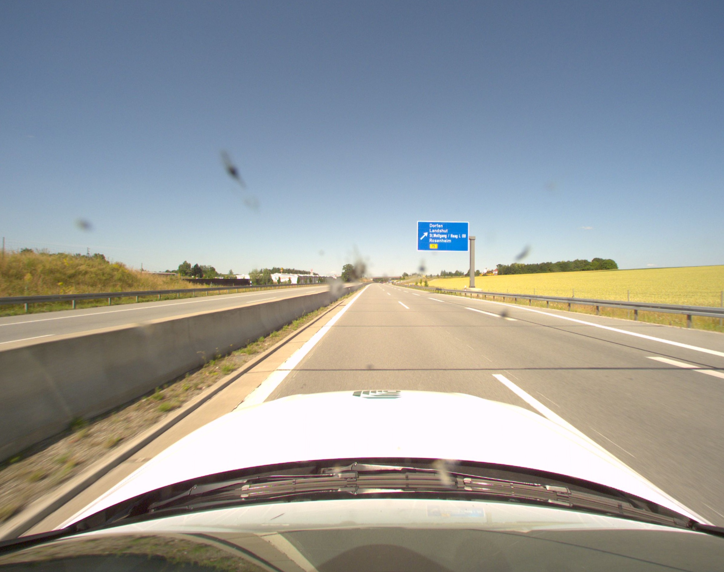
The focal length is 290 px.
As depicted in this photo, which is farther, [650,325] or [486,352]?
[650,325]

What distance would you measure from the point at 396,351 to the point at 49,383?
508 cm

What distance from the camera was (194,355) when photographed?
17.1 feet

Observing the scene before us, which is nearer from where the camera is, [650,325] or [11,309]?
[650,325]

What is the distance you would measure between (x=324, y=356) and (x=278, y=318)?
3973 mm

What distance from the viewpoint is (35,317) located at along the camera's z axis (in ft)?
40.1

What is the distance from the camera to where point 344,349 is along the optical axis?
21.7 feet

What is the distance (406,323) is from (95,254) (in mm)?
27606

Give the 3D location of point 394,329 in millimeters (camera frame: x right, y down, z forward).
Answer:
(1072, 1350, 9340)

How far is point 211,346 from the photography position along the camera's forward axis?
5.70m

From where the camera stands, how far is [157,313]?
526 inches

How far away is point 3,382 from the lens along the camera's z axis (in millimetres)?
2690

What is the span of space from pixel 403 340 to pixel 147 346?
528 cm

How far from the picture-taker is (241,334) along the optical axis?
691 cm

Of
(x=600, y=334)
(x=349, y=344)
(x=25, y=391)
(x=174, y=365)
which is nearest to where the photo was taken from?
(x=25, y=391)

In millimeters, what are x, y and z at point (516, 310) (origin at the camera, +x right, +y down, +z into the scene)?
(8531, 1301, 15856)

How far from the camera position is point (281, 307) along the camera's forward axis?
10.2 meters

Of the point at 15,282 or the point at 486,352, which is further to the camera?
the point at 15,282

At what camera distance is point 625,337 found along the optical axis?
7.73 m

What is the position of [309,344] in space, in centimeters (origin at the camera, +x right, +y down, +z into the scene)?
(-125, 139, 723)

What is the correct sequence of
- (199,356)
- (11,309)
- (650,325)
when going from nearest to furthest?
(199,356), (650,325), (11,309)

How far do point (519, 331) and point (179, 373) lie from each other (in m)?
8.61

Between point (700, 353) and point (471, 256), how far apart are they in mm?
34530
